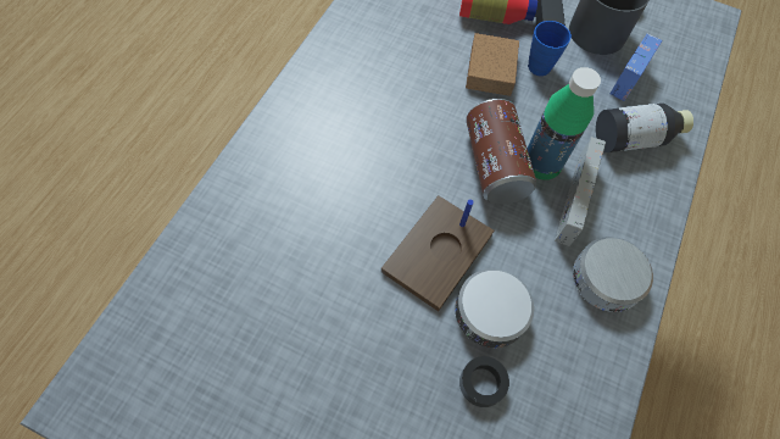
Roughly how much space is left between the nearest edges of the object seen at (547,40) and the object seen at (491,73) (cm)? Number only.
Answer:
1.6
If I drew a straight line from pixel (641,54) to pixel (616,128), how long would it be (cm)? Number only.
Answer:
13.5
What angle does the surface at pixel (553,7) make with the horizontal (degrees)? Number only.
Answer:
0
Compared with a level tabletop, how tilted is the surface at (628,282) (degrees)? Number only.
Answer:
0
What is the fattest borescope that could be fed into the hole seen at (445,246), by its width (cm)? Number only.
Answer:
3.8
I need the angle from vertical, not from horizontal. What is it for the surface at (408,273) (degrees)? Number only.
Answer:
90
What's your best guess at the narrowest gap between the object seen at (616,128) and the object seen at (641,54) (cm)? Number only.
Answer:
3.5
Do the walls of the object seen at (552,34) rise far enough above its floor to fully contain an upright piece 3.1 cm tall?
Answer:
Yes
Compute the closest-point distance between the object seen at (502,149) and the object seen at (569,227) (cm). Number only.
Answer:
4.5
